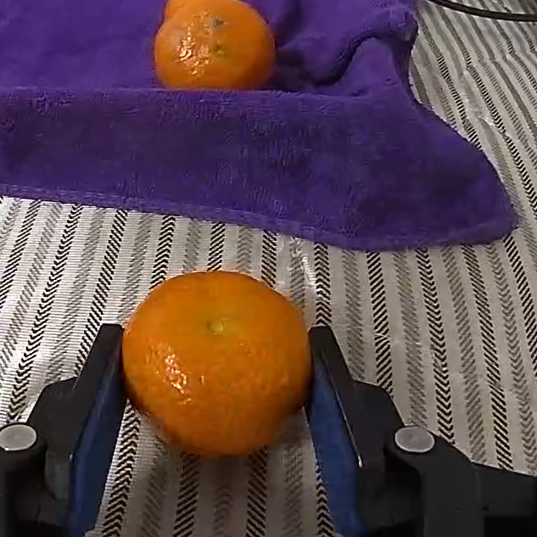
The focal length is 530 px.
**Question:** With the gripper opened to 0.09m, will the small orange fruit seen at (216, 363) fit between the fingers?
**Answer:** Yes.

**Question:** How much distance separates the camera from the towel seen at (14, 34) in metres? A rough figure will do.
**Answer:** Approximately 0.24m.

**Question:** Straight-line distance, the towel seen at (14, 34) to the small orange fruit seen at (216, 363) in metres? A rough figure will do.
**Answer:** Approximately 0.21m.

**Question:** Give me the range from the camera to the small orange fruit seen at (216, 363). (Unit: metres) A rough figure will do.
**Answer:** Approximately 0.10m.

